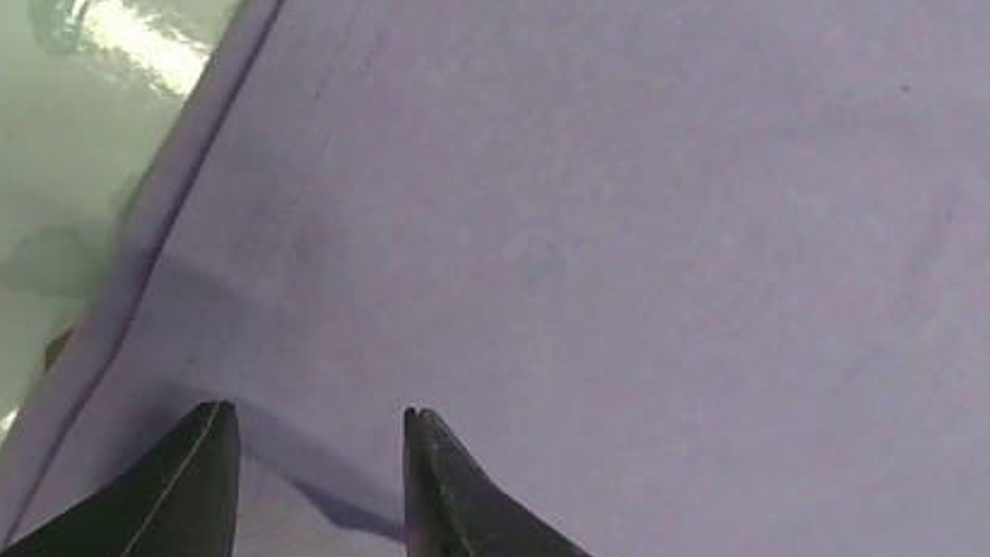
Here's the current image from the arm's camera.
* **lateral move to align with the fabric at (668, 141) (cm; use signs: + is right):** +7.5
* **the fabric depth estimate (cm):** 20.8
